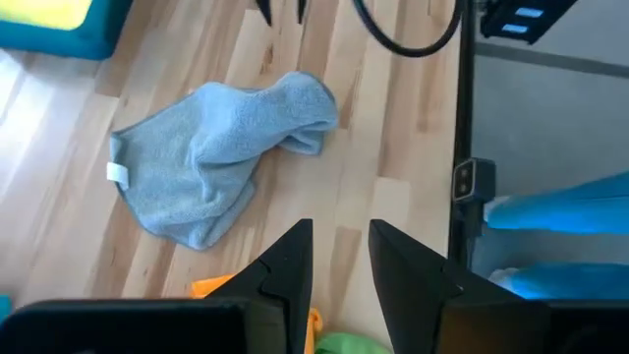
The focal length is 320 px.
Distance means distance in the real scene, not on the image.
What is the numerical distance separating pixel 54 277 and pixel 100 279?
5.3 cm

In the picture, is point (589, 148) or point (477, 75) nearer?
point (477, 75)

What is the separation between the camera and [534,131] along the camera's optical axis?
51.10 inches

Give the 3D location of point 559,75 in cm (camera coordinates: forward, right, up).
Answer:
(137.3, 106.0, 45.6)

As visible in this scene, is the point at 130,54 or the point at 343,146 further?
the point at 130,54

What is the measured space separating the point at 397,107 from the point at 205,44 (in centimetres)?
28.0

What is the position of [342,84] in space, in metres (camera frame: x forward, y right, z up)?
(0.430, 0.035, 0.129)

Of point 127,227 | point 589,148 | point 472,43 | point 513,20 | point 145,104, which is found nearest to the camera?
point 127,227

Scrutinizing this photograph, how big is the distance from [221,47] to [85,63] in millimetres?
188

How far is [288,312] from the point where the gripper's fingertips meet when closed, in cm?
5.3

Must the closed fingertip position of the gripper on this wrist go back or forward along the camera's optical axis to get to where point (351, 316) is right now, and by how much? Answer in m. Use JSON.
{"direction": "forward", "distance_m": 0.240}

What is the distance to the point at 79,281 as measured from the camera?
355 mm

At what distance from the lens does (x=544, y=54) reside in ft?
4.59

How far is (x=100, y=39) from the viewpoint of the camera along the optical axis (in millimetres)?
411

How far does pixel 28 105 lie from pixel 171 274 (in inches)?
11.93

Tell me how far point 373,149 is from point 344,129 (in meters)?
0.05

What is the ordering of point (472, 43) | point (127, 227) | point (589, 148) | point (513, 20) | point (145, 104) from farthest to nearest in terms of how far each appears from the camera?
point (589, 148)
point (513, 20)
point (472, 43)
point (145, 104)
point (127, 227)

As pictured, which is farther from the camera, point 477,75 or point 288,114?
point 477,75

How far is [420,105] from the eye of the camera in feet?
1.39

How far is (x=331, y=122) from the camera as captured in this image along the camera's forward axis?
37.4 centimetres

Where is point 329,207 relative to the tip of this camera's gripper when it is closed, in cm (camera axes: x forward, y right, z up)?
(27.3, 0.5, -1.5)

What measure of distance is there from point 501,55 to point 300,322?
1656 mm

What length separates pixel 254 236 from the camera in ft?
1.22

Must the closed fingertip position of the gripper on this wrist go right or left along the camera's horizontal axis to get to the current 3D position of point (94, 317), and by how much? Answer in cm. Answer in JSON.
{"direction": "left", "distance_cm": 3.4}

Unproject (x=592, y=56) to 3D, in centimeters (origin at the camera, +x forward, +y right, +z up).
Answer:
(139.9, 122.3, 54.7)

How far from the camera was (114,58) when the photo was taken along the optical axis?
17.20 inches

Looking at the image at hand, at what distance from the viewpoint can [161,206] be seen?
371 mm
